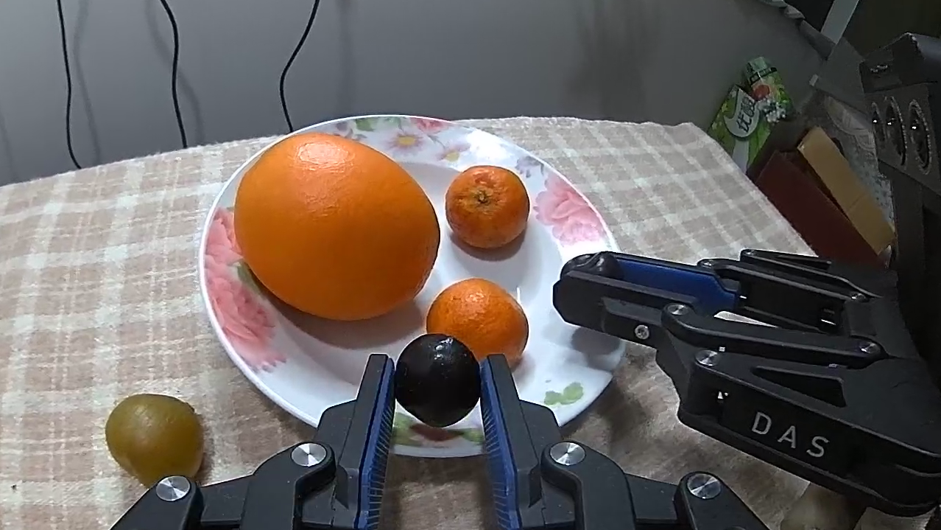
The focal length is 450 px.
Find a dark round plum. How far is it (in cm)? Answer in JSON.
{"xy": [436, 385], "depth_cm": 11.0}
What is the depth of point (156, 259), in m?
0.183
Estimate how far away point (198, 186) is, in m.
0.220
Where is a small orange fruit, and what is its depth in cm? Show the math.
Position in the image: (476, 312)
Opposite edges: (438, 295), (526, 342)
Apparent span = sqrt((526 - 438)^2 + (342 - 295)^2) = 100 px
Physical span ≈ 3.5 cm
Distance = focal length * physical span / apparent span = 450 * 3.5 / 100 = 15.8 cm
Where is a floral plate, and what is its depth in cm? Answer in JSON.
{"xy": [305, 362], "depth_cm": 14.4}
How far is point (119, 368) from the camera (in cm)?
14.3
